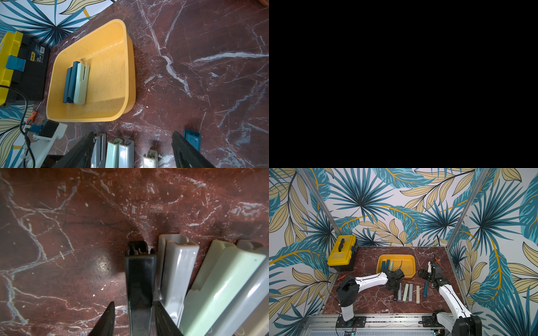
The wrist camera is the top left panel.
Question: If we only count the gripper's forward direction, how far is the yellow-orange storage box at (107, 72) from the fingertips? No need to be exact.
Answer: 244mm in the pointing direction.

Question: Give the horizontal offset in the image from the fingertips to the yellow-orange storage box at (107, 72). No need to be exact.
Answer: 87mm to the left, approximately.

